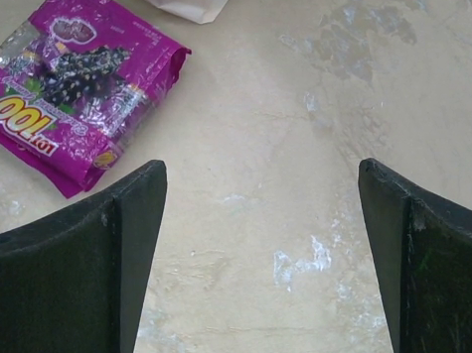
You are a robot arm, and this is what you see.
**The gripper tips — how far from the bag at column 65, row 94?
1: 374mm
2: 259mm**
2: 259mm

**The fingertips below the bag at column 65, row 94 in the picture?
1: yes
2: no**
1: yes

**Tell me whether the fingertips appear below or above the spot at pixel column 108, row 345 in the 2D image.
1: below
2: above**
2: above

